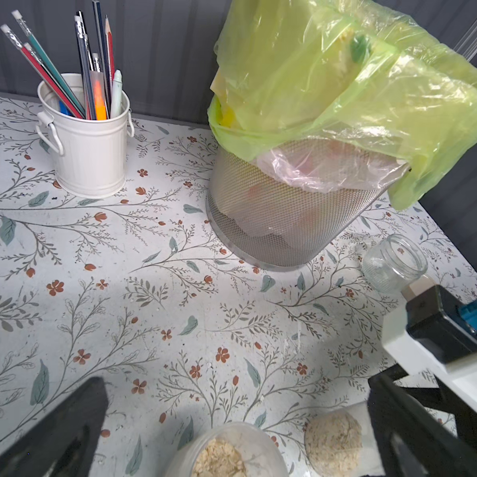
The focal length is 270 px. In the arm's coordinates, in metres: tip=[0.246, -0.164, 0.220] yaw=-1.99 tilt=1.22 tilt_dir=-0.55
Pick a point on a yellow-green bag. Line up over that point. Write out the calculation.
Yellow-green bag: at (330, 68)
Going straight down, the gripper lands at: (161, 452)
Gap right in the picture ≈ 0.052 m
Gap up in the picture ≈ 0.187 m
Picture right, in the arm's axes = (cos(yaw), sin(yaw)) = (cos(-1.99), sin(-1.99)) = (-0.407, -0.913)
Picture up, in the arm's axes = (-sin(yaw), cos(yaw)) = (0.913, -0.407)
Move = gap right · picture right + gap up · picture up = 0.052 · (-0.407, -0.913) + 0.187 · (0.913, -0.407) = (0.150, -0.124) m
Goal = tip + move = (0.246, -0.164) + (0.150, -0.124) = (0.396, -0.288) m
Length of the move = √(0.150² + (-0.124)²) = 0.195 m
Lined up before moving (within 0.02 m)? 0.195 ≥ 0.02, so no
